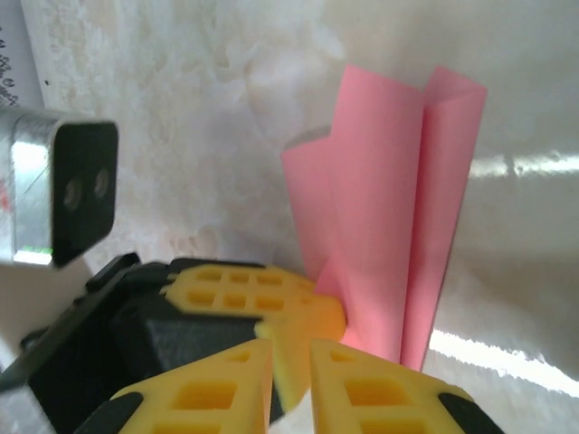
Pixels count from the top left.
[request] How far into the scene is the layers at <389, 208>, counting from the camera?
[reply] Roughly 10.2 centimetres.
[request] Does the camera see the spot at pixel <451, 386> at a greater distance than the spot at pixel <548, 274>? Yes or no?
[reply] no
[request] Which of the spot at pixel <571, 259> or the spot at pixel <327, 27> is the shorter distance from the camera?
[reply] The closer one is the spot at pixel <571, 259>.
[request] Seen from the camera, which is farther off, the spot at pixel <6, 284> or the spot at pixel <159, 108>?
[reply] I think the spot at pixel <159, 108>.
